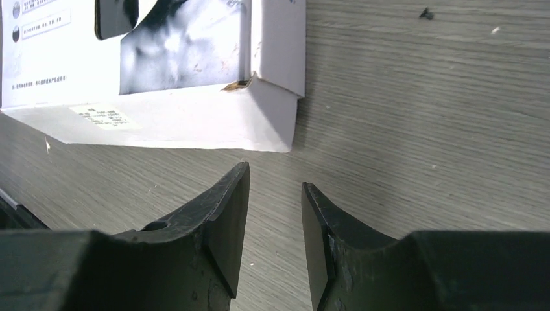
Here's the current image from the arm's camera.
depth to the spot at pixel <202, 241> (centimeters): 7
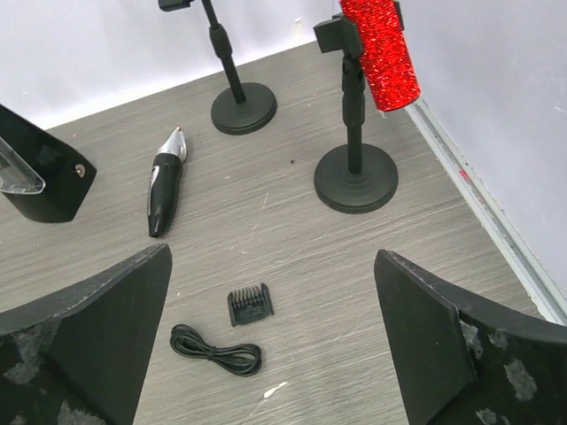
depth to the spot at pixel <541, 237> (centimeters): 42
